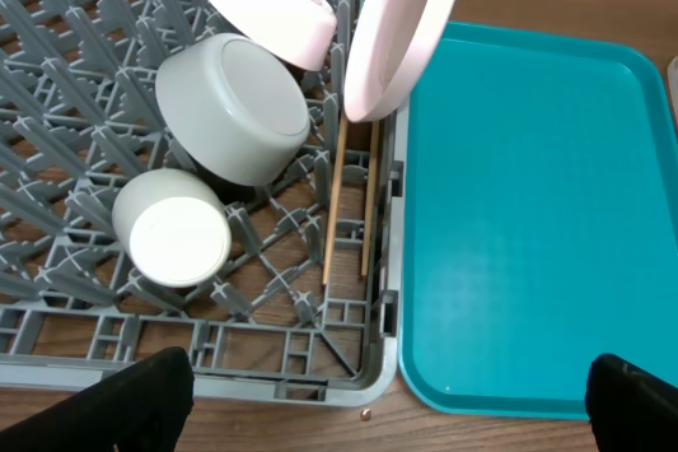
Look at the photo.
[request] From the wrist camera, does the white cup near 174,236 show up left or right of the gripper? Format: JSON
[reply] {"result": "left"}
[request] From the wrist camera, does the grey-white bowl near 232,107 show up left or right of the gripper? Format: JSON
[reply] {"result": "left"}
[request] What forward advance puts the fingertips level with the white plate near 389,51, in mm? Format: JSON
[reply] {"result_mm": 319}
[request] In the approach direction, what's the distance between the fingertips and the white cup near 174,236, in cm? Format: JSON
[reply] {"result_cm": 14.5}
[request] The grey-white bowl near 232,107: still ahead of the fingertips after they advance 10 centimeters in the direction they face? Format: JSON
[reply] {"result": true}
